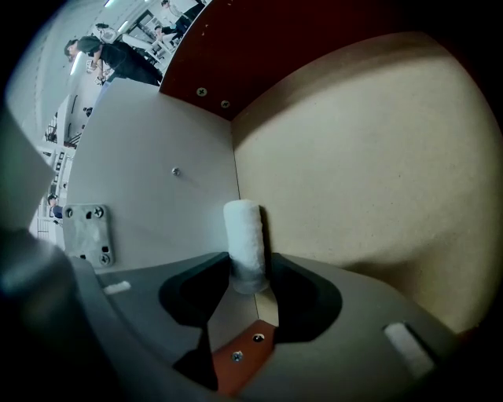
A gripper closing on the small white roll at column 241, row 215 needs an opening of about 30 mm.
The distance between the lens and the small white roll at column 241, row 215 is 97 mm.
